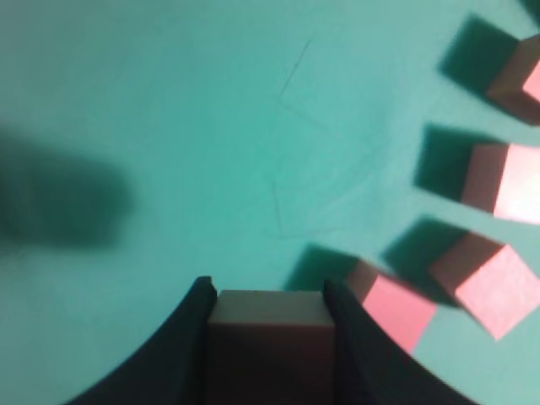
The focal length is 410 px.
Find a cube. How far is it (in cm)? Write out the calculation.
Pixel: (481, 272)
Edges: (462, 305), (518, 255)
Span in pixels = √((518 - 462)² + (305 - 255)²) = 75 px
Actual span ≈ 3.2 cm
Depth = focal length × actual span / span in pixels = 410 × 3.2 / 75 = 17.5 cm
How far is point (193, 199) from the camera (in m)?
0.204
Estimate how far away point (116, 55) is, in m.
0.196
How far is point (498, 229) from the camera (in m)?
0.209
